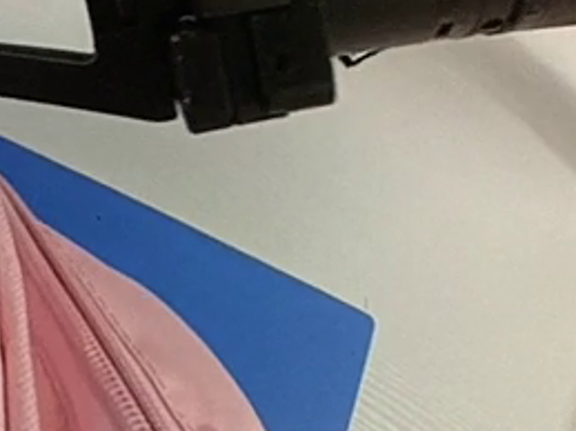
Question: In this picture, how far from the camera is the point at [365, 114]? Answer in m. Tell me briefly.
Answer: From the lens, the point at [365, 114] is about 0.431 meters away.

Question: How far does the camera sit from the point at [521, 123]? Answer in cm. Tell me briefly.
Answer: Along the camera's viewing axis, the point at [521, 123] is 48.8 centimeters out.

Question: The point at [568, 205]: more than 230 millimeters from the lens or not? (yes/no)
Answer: yes

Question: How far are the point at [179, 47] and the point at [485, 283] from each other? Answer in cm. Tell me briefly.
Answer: The 3D distance between the point at [179, 47] and the point at [485, 283] comes to 31.6 centimeters.

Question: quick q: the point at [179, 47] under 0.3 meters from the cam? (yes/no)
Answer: yes

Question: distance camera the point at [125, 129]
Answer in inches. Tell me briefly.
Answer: The camera sees the point at [125, 129] at a depth of 14.3 inches.

